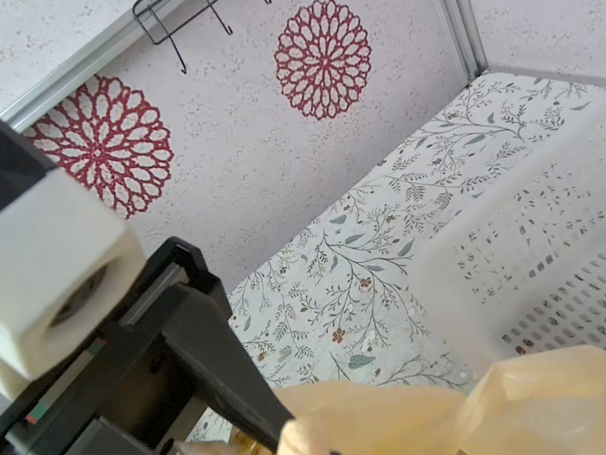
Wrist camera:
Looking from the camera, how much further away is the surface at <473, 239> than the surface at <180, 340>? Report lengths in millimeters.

roughly 231 mm

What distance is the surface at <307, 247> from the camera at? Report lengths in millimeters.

roughly 669 mm

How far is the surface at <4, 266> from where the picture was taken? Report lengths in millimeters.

roughly 81 mm

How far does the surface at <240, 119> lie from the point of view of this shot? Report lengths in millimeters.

roughly 683 mm

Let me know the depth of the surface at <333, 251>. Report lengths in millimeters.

roughly 629 mm

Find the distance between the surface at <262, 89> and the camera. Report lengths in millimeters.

roughly 678 mm

